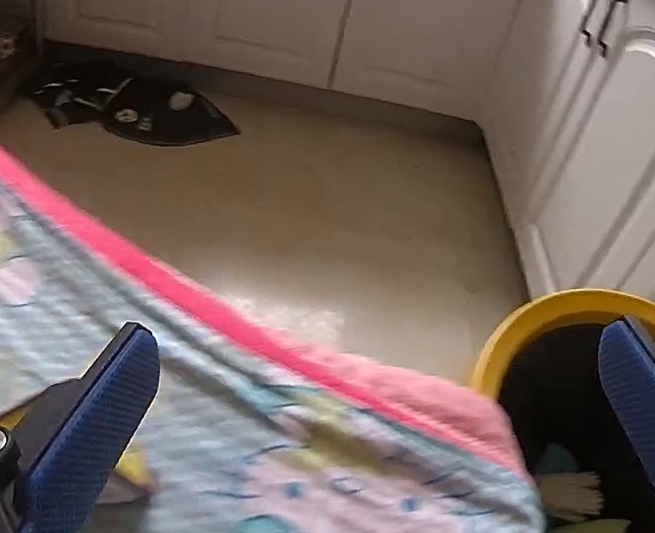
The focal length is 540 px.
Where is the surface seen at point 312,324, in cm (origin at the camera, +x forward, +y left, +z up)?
(99.3, 2.9, -10.7)

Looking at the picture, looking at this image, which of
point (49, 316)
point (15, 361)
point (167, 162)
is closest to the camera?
point (15, 361)

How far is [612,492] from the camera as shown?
1.430 feet

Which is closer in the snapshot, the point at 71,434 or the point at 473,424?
the point at 71,434

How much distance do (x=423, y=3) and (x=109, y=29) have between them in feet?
2.765

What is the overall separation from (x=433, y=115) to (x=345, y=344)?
0.751 m

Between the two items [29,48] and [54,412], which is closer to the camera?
[54,412]

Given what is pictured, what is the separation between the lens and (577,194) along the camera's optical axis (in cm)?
84.9

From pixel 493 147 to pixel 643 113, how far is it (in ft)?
2.085

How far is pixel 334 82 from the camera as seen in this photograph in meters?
1.380

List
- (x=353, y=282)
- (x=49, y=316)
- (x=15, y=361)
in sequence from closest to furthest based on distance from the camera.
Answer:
(x=15, y=361) → (x=49, y=316) → (x=353, y=282)

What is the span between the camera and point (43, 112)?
4.060 ft

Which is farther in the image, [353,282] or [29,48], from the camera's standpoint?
[29,48]

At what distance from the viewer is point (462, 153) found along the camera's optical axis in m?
1.459

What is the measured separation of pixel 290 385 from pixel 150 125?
1.198m

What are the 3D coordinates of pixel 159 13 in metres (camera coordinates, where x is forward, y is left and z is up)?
(1.258, 0.452, 0.641)

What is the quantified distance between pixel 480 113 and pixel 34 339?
1.377 m

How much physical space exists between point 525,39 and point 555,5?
0.152 metres

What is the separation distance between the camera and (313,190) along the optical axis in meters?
1.252

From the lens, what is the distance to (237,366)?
0.235 m

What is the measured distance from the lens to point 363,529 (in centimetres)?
19.7

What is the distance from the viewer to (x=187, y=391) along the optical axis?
0.734 ft

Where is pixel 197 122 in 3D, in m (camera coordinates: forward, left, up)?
(1.330, 0.338, 0.362)
